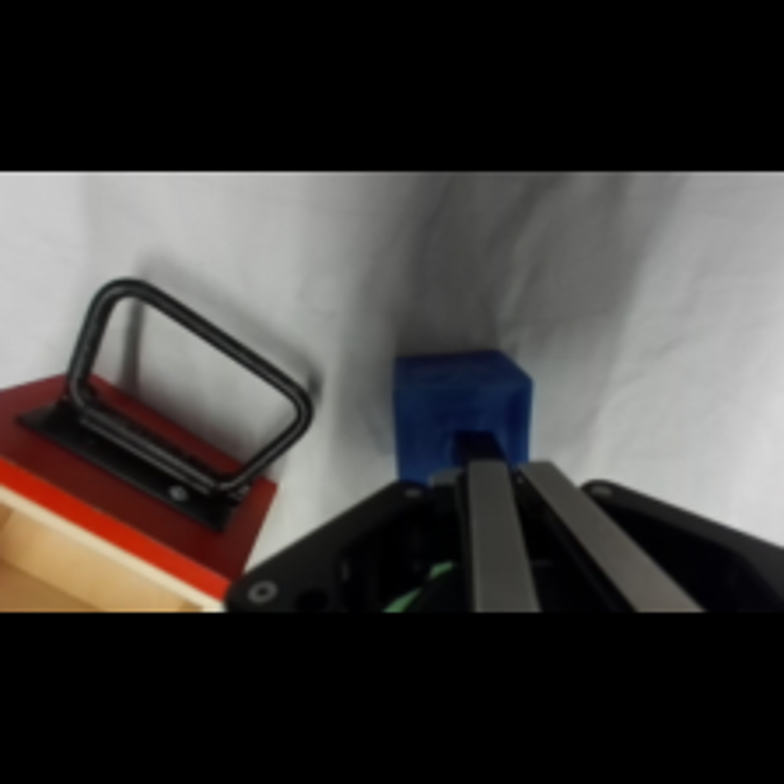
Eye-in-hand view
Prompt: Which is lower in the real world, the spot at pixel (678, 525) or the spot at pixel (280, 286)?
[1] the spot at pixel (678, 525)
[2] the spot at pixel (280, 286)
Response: 2

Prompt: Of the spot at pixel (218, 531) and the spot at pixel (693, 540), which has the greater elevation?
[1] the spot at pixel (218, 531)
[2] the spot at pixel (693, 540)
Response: 2

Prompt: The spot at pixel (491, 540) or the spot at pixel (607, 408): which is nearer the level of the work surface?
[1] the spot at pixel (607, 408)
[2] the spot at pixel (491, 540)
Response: 1

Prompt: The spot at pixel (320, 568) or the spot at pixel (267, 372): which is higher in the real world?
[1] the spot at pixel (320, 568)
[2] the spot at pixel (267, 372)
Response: 1

